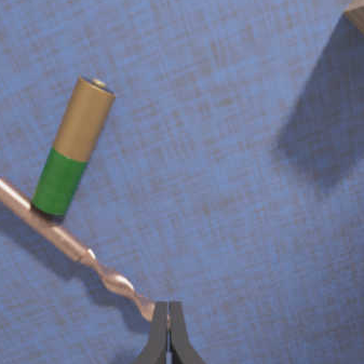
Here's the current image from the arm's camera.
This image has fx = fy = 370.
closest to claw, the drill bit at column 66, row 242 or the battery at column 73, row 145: the drill bit
